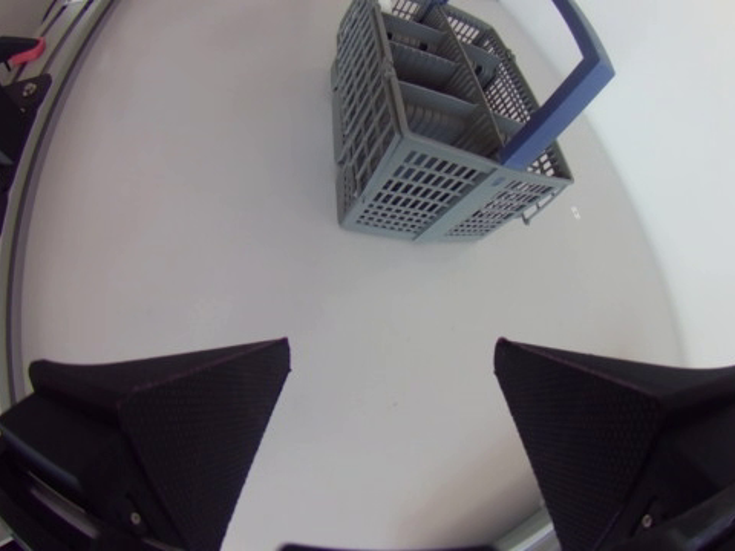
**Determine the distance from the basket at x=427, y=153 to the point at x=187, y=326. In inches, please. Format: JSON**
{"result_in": 7.2}

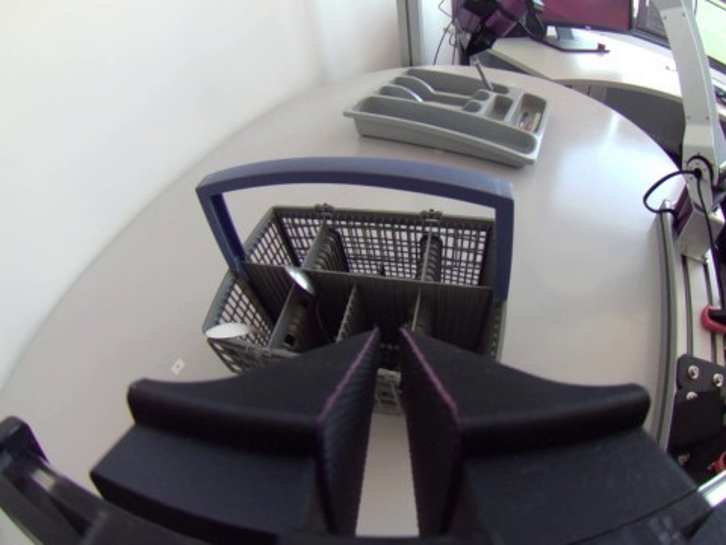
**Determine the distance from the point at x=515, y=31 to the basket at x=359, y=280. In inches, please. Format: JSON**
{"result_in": 55.8}

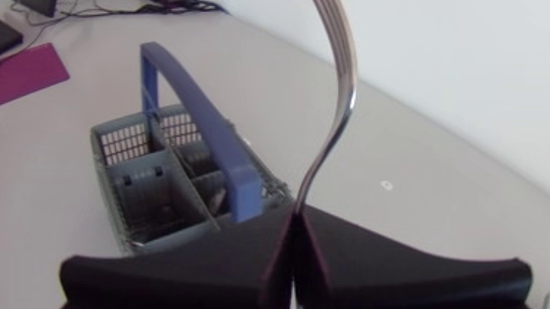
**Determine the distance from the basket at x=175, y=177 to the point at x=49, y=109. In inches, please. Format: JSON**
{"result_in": 15.2}

